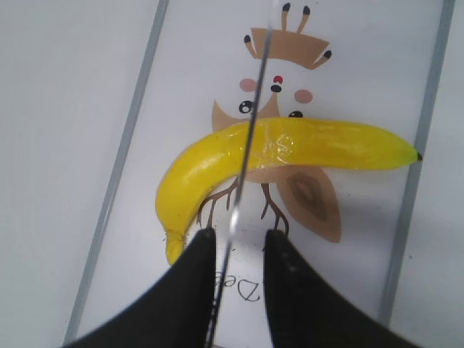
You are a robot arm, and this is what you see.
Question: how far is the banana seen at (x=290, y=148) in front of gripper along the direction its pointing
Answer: Still 5.1in.

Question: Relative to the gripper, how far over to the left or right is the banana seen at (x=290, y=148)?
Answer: Maybe 1.4in to the right.

